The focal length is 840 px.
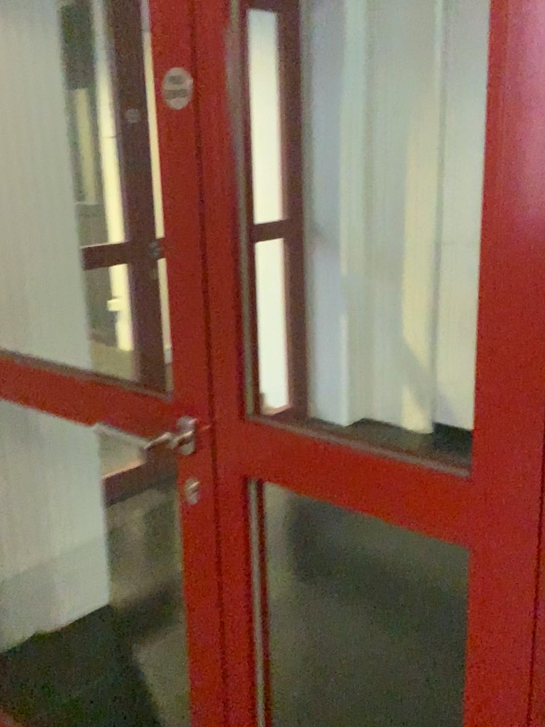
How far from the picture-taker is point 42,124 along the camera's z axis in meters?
2.42

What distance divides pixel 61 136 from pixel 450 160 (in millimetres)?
2063

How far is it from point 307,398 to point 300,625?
2.03 meters

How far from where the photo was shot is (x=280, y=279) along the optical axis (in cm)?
439

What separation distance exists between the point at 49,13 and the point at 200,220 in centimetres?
150

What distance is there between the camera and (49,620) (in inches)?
107

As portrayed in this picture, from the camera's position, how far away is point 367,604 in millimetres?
2808

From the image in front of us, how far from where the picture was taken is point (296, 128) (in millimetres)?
4171

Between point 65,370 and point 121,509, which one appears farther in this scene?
point 121,509

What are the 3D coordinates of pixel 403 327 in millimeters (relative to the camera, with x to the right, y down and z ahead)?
(664, -184, 4283)

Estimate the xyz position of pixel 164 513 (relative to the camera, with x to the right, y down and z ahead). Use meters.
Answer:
(-0.42, 0.58, 3.27)

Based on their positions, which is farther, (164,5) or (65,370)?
(65,370)

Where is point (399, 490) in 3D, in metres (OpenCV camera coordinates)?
(0.17, 0.17, 1.12)

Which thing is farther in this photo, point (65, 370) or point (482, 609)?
point (65, 370)

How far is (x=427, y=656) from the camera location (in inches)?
99.4

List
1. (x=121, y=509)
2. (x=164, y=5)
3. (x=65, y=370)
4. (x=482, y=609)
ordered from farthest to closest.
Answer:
1. (x=121, y=509)
2. (x=65, y=370)
3. (x=164, y=5)
4. (x=482, y=609)

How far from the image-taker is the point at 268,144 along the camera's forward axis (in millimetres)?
4210

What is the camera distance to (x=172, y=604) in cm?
291

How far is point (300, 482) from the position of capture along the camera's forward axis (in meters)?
1.25

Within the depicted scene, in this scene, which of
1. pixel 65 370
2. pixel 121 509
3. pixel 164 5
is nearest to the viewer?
pixel 164 5

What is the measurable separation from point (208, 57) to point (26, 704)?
1922 mm

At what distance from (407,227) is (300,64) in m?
0.95

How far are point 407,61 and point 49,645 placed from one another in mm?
2934
